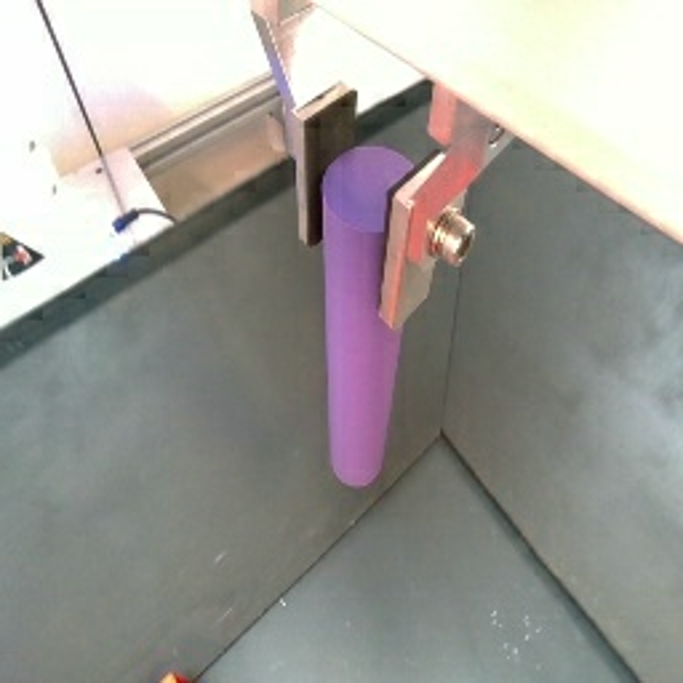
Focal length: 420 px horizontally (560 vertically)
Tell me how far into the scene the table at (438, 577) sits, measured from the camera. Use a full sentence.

The z-distance from the camera to the table at (438, 577) is 338 millimetres.

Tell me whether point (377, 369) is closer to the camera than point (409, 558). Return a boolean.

True

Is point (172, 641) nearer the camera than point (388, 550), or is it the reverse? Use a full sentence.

Out of point (172, 641) and point (388, 550), closest to the camera is point (172, 641).

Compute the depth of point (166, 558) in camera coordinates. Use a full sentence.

Seen from the camera, point (166, 558) lies at a depth of 292 millimetres.

